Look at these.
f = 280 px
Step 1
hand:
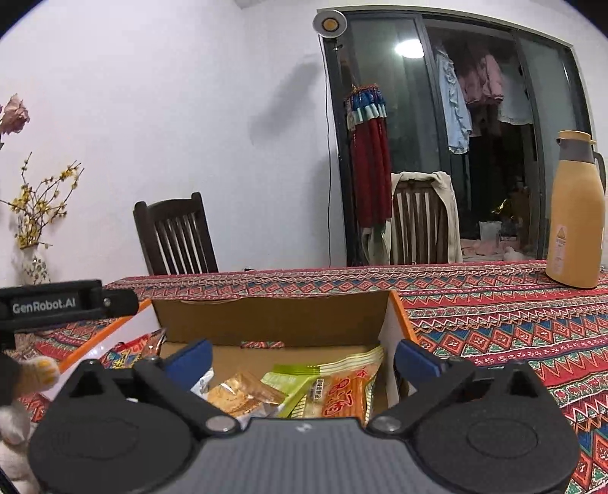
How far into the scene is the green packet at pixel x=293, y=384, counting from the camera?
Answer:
24.1 centimetres
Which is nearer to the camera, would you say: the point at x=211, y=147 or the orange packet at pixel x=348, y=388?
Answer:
the orange packet at pixel x=348, y=388
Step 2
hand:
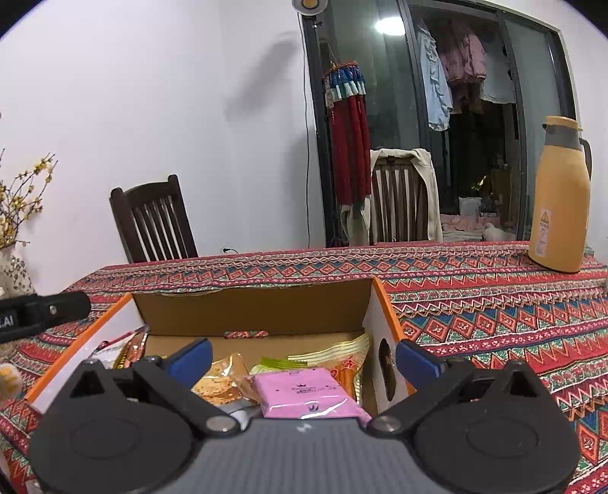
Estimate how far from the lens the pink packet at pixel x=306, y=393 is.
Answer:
18.2 centimetres
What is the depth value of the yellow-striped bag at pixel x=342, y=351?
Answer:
28.2 centimetres
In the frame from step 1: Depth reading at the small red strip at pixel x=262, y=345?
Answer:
35.0 centimetres
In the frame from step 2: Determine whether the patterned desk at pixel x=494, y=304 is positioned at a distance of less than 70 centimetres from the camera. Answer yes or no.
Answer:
yes
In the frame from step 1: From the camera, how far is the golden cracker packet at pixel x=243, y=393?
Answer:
21.6 centimetres
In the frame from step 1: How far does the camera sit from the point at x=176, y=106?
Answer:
99.2 centimetres
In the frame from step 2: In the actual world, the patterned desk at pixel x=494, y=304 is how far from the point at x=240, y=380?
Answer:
35.1 centimetres
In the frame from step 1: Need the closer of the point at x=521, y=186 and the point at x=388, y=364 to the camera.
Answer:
the point at x=388, y=364
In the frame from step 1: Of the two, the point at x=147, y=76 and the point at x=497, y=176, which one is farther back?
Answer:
the point at x=497, y=176
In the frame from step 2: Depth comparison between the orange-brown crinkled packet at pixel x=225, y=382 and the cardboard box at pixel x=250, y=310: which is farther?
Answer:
the cardboard box
